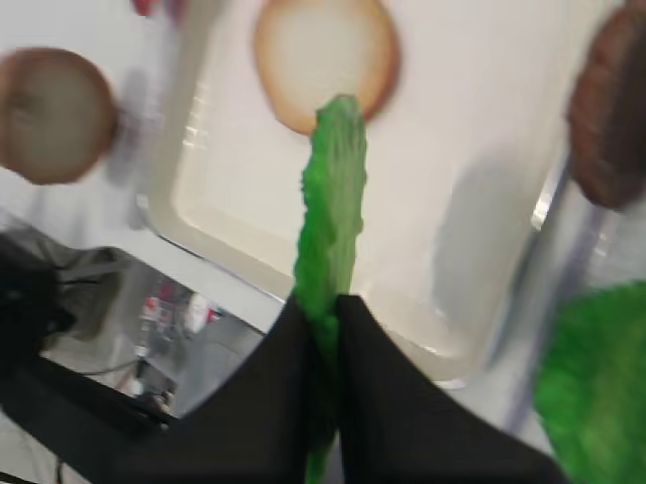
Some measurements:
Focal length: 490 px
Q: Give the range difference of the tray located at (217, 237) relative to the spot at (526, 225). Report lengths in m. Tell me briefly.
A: Estimated 0.091 m.
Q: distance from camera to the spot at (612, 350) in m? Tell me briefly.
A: Its depth is about 0.225 m.
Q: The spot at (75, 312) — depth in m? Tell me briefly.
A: The depth is 1.486 m.
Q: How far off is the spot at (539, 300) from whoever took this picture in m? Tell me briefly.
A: Around 0.284 m.
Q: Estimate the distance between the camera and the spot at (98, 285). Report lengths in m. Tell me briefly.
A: Maybe 1.449 m.
